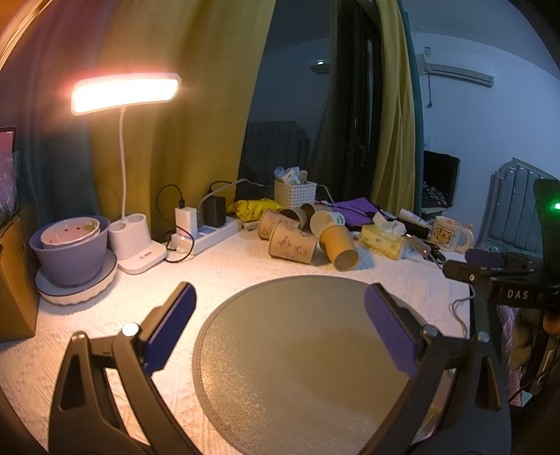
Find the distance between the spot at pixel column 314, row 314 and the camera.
about 27.5 centimetres

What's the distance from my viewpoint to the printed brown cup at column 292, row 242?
about 39.6 centimetres

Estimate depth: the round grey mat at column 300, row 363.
about 19.5 centimetres

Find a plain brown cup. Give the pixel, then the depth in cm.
column 338, row 244, 39.1 centimetres

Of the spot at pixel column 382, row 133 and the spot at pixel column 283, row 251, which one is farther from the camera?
the spot at pixel column 382, row 133

